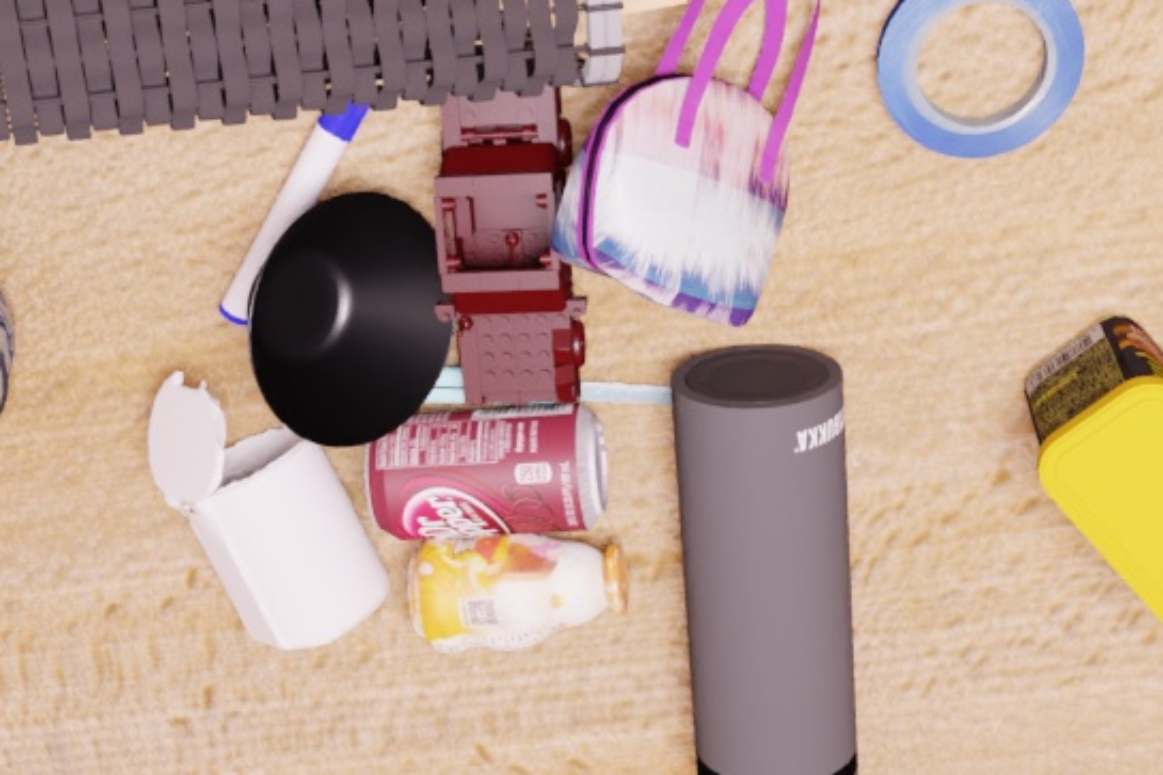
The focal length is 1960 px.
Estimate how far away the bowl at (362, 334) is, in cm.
95.6
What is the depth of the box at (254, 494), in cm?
98.9
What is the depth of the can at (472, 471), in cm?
97.8
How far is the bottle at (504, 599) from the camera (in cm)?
99.6
